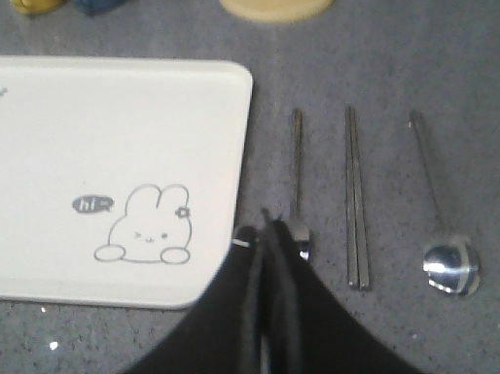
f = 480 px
Query: Turn this picture through a half turn: is the white plate at pixel (94, 167) then on the left or right of it?
Result: Right.
Query: With pixel x increasing to the right, is the white plate at pixel (94, 167)'s x-coordinate minus the image centre's x positive or negative?
Result: Negative.
